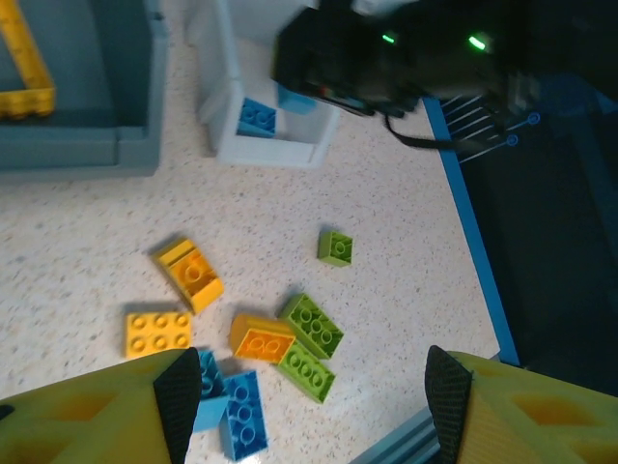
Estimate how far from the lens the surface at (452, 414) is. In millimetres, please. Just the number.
78

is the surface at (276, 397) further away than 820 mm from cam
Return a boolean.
False

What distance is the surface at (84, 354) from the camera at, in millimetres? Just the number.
269

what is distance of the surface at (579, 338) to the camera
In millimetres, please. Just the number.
561

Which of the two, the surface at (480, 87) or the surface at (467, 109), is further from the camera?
surface at (467, 109)

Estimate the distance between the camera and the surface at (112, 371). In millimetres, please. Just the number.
75

